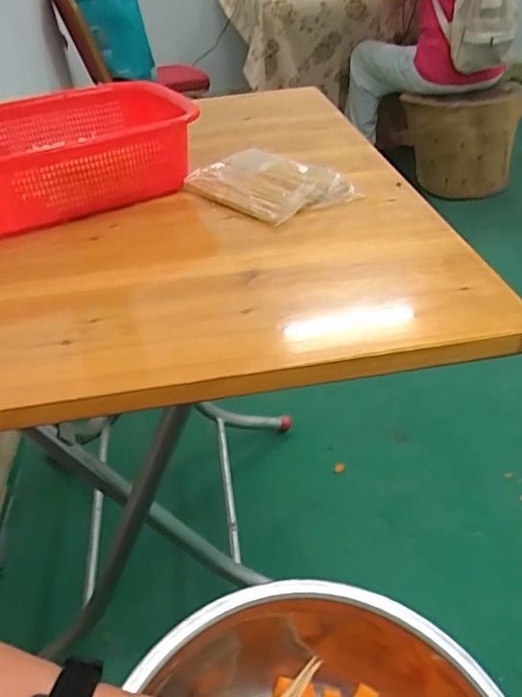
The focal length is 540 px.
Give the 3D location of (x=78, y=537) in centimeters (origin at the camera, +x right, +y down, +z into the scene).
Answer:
(-37.8, 39.0, 111.1)

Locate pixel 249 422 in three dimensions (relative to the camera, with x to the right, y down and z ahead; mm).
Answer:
(-27, 168, 1211)

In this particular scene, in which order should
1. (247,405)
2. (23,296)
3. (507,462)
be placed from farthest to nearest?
1. (247,405)
2. (507,462)
3. (23,296)

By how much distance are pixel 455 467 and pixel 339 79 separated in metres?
1.80

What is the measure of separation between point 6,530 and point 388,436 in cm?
85.9

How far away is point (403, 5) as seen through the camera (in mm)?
2013

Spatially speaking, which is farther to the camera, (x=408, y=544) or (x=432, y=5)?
(x=432, y=5)

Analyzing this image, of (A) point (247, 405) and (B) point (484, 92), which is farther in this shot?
(B) point (484, 92)

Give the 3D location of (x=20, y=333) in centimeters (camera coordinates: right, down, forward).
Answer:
(-19.0, -1.2, 42.5)

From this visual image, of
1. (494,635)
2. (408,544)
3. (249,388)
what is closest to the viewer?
(249,388)

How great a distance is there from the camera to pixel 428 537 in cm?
104.7

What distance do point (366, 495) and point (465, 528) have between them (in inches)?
7.87

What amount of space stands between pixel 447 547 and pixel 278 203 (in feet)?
2.60

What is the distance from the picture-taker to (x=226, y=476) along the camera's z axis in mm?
1046

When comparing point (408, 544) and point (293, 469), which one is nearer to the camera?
point (408, 544)

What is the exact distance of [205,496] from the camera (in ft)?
3.83

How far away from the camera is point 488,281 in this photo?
428 mm

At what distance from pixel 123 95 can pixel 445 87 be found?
1.63 metres

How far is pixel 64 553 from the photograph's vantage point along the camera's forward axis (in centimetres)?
109.7

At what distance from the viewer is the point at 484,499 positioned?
3.575ft

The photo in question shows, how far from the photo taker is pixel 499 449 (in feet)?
3.85

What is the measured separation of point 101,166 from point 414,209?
0.32 metres

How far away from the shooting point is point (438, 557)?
1.02 meters
